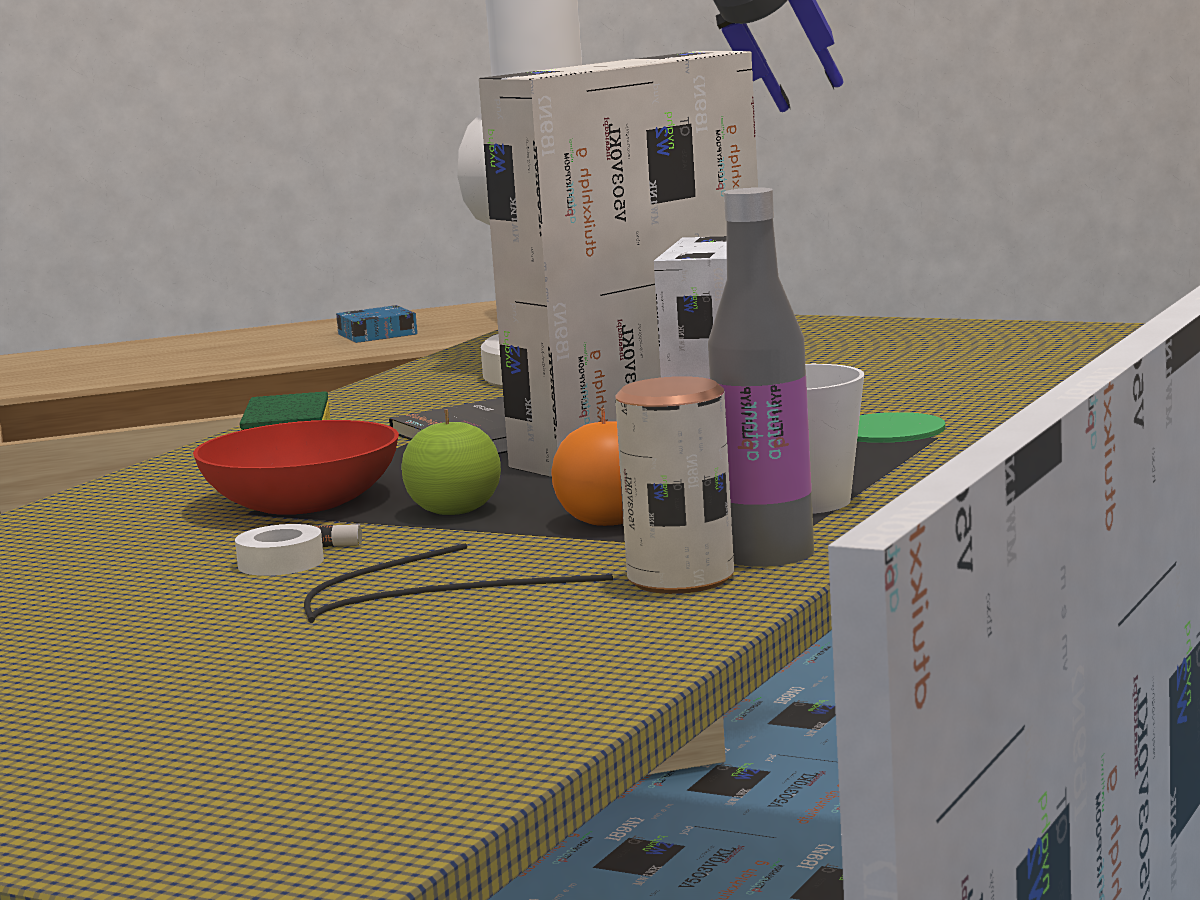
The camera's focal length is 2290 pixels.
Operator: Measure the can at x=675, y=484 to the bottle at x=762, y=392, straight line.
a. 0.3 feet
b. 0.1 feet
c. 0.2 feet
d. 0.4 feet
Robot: a
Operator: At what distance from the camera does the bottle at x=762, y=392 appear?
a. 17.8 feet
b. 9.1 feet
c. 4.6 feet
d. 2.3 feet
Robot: c
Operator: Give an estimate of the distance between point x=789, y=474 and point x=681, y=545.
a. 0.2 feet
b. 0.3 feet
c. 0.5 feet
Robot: b
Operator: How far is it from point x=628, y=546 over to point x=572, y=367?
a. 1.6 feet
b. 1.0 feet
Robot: b
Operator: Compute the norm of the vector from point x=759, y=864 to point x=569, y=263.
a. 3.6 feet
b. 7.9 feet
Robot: a
